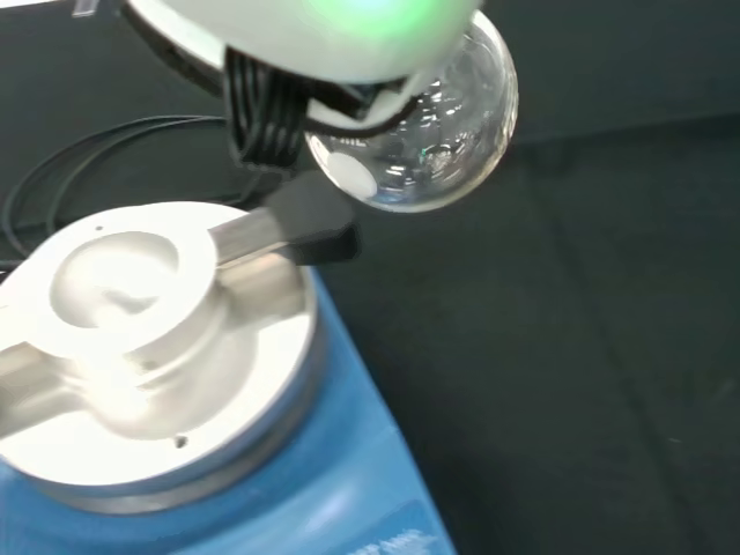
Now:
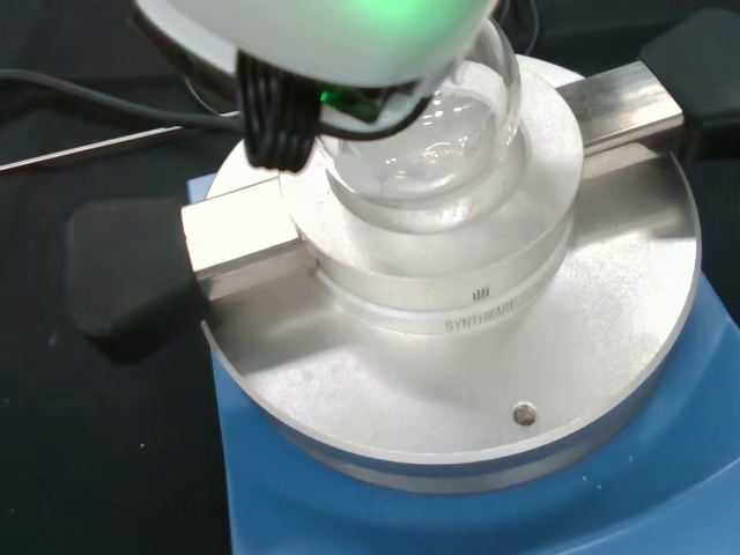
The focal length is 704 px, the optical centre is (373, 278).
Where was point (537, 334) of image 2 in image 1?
[198, 390]
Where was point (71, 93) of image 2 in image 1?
out of view
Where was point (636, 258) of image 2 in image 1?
[269, 332]
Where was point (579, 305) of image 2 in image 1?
[229, 367]
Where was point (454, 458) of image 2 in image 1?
[132, 478]
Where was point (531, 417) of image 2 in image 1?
[187, 444]
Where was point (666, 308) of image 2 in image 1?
[283, 361]
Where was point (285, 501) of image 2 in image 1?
[35, 539]
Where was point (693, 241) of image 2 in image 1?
[305, 316]
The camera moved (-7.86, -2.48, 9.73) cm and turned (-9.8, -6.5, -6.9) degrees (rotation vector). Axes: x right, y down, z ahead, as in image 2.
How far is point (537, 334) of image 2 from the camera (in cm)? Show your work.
In image 1: (198, 390)
Lens distortion: small
Corrected for the turn = (198, 390) rotated by (9.8, 6.5, 6.9) degrees = (278, 251)
Parallax in x = 278 − 537 = -259 px
Pixels from centre = 278 − 373 = -95 px
Depth = (focal length × move right − pixels from centre × move ahead) ÷ parallax = (704 × (-7.86) − (-95) × 9.73) ÷ (-259) = (-5533.44 − (-924.35)) ÷ (-259) = -4609.09 ÷ (-259) = 17.8 cm
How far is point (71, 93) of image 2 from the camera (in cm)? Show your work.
In image 1: out of view, so can't triangulate
Estimated depth ≈ 37.8 cm
